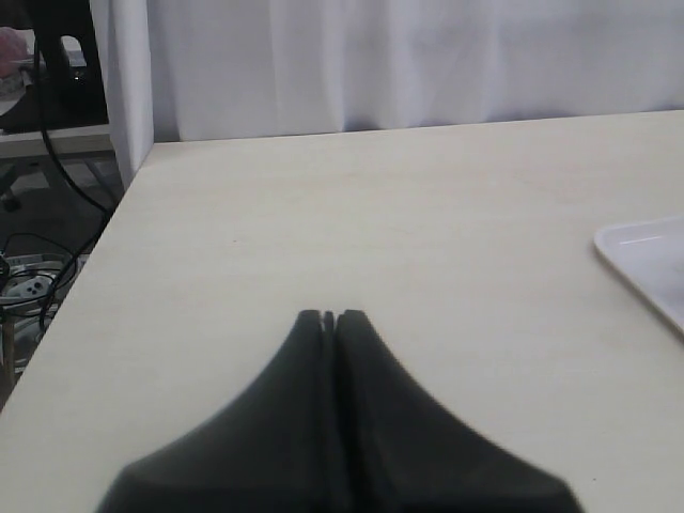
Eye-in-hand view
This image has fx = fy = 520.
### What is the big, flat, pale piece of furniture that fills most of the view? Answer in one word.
table

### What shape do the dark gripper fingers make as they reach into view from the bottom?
a tapering, pointed wedge

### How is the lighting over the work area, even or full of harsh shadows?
fairly even and soft

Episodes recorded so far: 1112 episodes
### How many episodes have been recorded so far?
1112 episodes

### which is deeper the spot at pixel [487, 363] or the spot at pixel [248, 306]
spot at pixel [248, 306]

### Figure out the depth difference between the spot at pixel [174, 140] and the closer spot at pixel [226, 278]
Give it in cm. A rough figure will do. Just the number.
24

